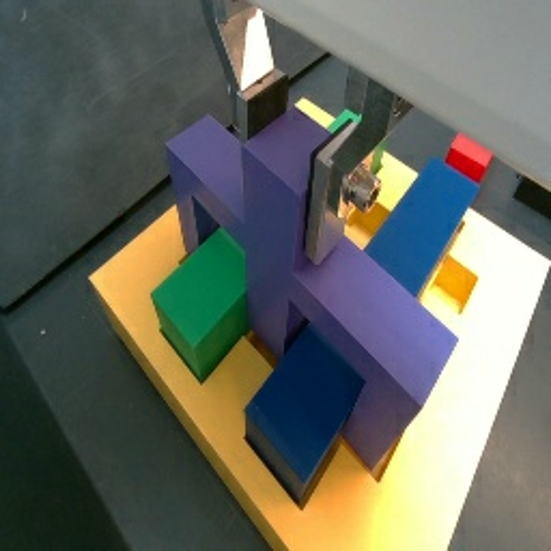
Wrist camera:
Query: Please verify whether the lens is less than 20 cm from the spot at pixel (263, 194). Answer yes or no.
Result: yes
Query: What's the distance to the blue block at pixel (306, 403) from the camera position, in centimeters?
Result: 15.8
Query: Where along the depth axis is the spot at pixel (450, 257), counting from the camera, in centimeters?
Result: 24.0
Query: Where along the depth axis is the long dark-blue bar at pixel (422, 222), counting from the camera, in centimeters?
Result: 21.6
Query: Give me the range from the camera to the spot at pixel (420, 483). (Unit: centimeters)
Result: 16.8
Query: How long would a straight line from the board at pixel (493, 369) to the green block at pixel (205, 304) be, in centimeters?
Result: 17.1
